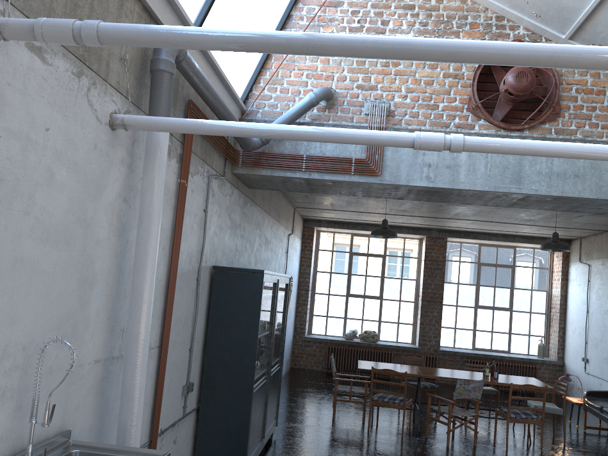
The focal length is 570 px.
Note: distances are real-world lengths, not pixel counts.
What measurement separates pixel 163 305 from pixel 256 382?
2.01m

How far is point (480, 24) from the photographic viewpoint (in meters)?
6.78

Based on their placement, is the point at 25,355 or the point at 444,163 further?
the point at 444,163

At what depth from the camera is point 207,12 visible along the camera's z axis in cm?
500

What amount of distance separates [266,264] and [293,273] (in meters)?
3.87

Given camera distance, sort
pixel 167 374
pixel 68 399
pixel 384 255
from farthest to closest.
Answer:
pixel 384 255
pixel 167 374
pixel 68 399

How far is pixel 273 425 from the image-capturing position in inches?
309

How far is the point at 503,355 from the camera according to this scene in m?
14.2

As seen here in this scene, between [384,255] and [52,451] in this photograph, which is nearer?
[52,451]

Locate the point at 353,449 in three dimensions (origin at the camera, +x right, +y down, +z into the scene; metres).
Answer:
(0.67, 3.02, 7.71)

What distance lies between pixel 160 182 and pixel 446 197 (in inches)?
171

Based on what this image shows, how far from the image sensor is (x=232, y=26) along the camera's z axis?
5741 mm

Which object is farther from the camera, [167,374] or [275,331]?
[275,331]

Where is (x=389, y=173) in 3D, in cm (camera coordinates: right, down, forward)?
(99, -64, 659)

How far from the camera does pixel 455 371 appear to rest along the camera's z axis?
32.3ft

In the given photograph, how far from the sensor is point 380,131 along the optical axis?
11.2ft

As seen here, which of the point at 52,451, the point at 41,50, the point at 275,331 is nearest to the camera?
the point at 41,50

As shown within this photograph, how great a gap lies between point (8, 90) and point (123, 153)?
125 cm

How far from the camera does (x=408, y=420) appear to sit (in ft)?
32.0

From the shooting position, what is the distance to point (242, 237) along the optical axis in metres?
7.68

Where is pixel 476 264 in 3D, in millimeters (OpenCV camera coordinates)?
(4867, 1019, 15896)

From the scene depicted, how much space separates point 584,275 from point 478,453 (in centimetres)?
690

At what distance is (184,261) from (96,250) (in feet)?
5.76
